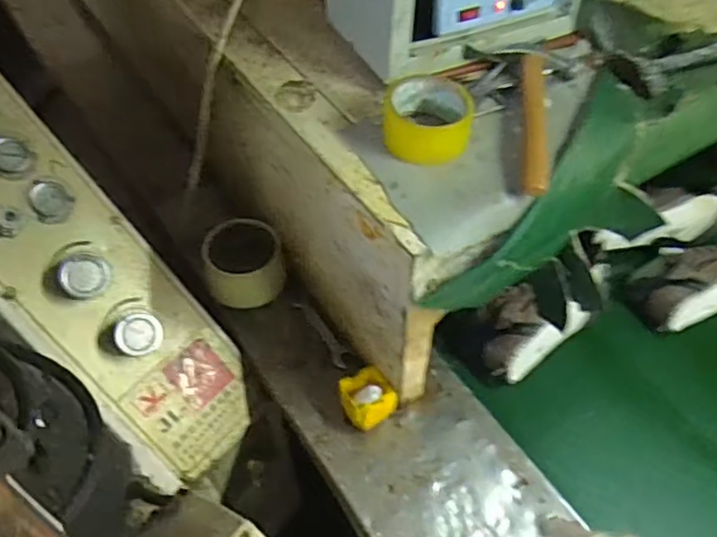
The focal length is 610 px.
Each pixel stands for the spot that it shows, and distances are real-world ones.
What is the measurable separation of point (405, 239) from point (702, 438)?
0.621 m

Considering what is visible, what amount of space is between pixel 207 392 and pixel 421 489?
334 mm

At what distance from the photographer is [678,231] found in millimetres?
1030

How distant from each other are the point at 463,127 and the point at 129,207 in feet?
2.149

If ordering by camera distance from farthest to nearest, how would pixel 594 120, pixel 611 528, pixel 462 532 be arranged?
pixel 611 528 > pixel 462 532 > pixel 594 120

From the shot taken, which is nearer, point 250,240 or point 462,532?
point 462,532

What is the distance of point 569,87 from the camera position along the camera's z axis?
71.8 centimetres

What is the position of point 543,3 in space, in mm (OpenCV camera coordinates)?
(237, -339, 763)

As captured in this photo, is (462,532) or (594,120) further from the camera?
(462,532)

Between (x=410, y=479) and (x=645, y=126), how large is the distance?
1.717 ft

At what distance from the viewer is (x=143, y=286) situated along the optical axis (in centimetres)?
86.9

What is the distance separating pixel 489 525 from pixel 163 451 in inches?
17.45

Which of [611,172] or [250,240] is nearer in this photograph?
[611,172]

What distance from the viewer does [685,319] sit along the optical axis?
3.097 ft

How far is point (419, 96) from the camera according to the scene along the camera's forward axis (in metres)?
0.661

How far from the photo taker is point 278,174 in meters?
0.792

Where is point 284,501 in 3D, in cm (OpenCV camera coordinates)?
(-14.3, 45.1, 119.4)

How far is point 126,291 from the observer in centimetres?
86.0

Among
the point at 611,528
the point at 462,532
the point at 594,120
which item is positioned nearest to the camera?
the point at 594,120

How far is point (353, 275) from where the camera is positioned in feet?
2.409

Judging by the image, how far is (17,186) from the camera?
0.803m

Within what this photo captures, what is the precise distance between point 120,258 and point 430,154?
47.0 centimetres

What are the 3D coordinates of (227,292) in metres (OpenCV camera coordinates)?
(-0.191, 0.034, 0.907)
